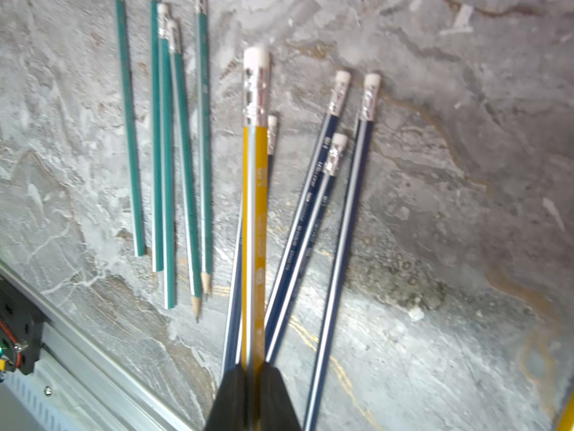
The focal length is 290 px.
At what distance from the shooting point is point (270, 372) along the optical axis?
0.087 m

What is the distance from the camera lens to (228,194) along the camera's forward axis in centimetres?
17.9

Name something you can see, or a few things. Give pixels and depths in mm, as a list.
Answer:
- yellow pencil (254, 187): 84 mm

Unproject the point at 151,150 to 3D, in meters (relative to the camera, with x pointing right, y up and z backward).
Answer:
(-0.092, 0.040, -0.187)

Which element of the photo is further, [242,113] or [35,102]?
[35,102]

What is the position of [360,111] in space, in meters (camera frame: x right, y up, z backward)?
(0.034, 0.047, -0.147)

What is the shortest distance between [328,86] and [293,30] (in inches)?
1.38

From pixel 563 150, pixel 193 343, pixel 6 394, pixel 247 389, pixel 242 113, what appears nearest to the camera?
pixel 247 389

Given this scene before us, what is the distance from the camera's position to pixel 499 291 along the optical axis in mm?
138

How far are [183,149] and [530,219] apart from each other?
17.7 centimetres

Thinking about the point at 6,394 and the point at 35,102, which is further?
the point at 6,394

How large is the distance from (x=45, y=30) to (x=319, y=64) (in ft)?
0.780

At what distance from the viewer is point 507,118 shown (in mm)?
132

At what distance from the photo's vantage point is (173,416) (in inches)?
8.36

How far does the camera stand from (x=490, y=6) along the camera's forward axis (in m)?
0.130

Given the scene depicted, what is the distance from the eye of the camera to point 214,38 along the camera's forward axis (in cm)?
17.2

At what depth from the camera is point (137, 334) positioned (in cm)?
21.7

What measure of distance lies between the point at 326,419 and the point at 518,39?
193 mm
